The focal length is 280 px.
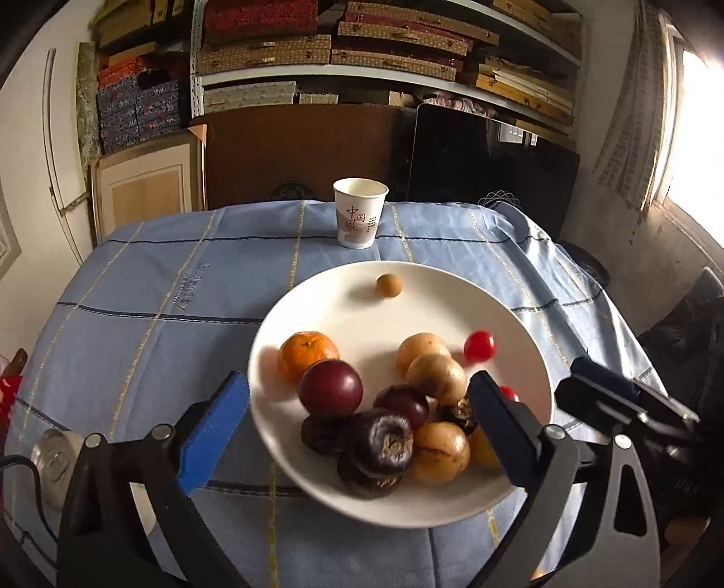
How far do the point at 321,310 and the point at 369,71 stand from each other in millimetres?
1079

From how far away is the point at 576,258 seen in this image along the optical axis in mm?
1109

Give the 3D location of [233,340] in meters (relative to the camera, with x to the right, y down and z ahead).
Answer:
(-0.121, 0.041, 0.248)

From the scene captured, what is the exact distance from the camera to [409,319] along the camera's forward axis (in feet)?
0.927

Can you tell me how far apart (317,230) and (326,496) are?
358 mm

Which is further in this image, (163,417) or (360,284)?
(360,284)

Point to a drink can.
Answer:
(54, 462)

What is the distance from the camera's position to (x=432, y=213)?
1.538 feet

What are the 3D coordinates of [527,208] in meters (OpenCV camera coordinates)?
(0.857, -0.453, 1.166)

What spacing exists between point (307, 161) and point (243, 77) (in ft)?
1.547

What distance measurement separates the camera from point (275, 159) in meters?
1.010

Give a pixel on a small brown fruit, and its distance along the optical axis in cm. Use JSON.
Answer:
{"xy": [388, 286], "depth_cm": 28.8}

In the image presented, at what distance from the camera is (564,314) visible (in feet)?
0.971

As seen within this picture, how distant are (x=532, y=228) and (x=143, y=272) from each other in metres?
0.674

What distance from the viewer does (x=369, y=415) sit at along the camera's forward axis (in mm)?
148

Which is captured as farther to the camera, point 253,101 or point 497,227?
point 253,101

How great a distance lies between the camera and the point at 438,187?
1.088 m

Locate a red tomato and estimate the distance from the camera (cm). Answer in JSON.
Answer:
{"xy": [480, 346], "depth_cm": 22.5}

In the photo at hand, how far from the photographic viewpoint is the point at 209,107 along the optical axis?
84.0 centimetres

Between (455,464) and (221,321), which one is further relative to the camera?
(221,321)

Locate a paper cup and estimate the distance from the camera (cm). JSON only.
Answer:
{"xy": [361, 218], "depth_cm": 34.7}

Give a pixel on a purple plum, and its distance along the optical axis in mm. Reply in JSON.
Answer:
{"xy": [331, 388], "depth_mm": 155}

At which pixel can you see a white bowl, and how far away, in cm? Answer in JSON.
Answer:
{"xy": [353, 317], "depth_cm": 27.5}
